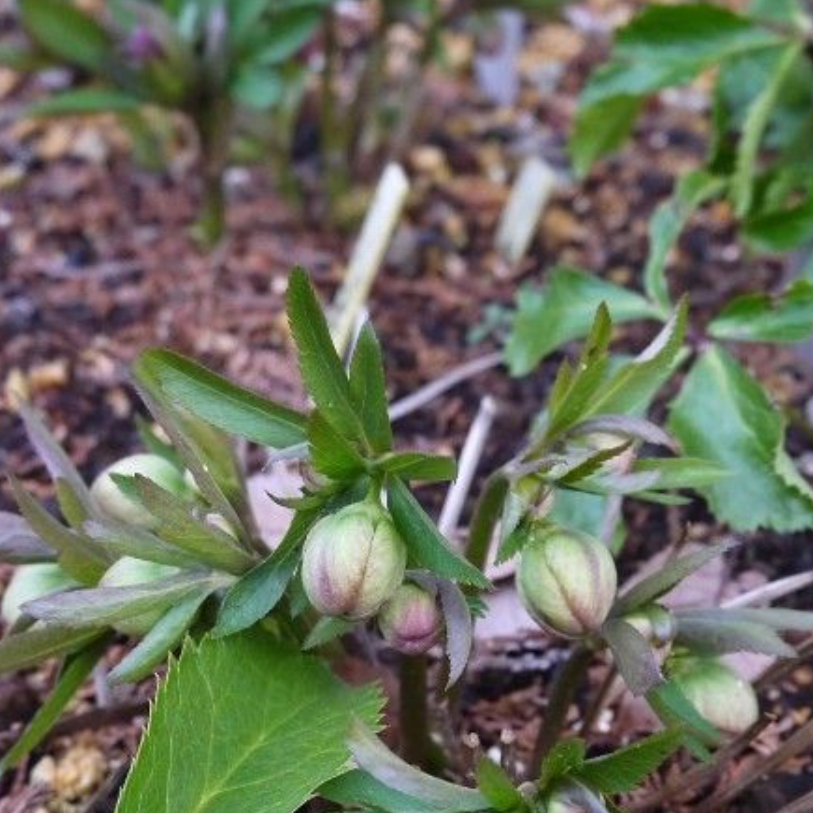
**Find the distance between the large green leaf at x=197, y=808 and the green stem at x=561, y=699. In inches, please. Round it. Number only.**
3

